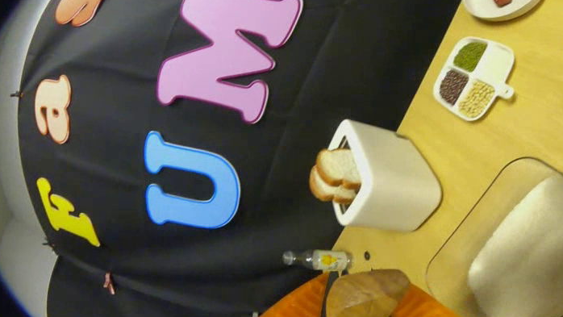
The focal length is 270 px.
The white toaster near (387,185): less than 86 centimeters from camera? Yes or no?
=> Yes.
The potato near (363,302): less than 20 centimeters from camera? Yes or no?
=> Yes.
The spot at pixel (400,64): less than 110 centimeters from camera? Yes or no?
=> Yes.
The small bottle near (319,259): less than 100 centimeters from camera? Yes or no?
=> Yes.
